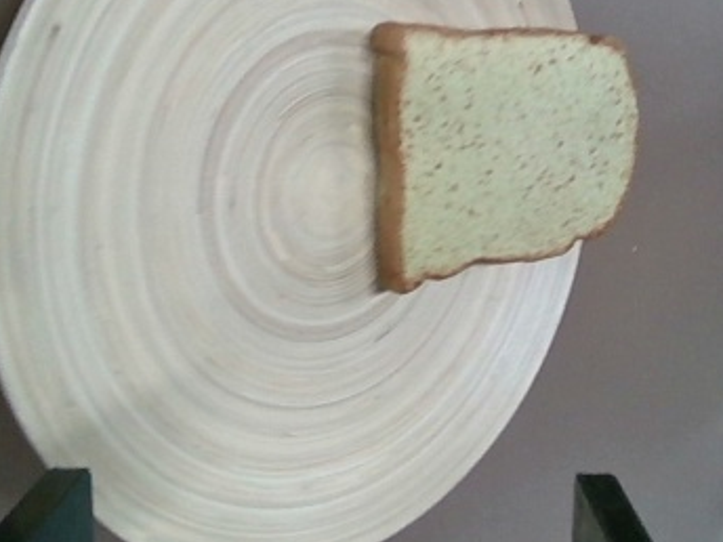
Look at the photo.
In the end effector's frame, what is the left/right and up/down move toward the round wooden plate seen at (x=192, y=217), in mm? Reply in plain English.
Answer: Shift it 60 millimetres to the left and 38 millimetres up.
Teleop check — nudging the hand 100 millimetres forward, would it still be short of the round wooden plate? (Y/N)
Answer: Y
